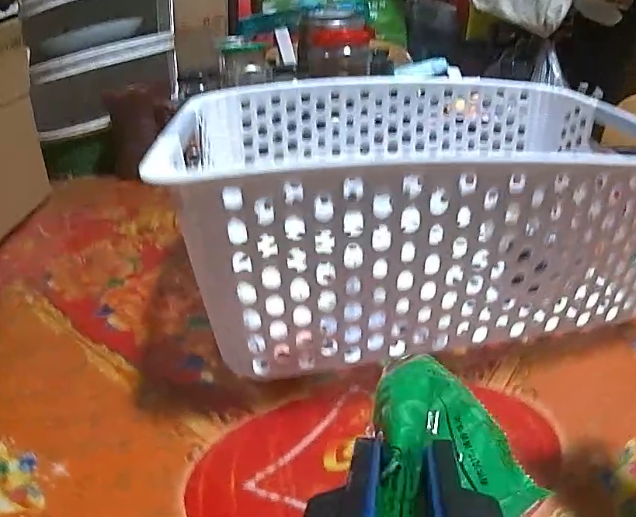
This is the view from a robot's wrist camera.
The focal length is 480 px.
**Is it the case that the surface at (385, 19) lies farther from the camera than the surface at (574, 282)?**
yep

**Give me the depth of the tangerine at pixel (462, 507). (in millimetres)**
not in the image

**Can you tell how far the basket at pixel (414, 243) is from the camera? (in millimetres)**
197

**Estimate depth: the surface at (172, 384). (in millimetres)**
255

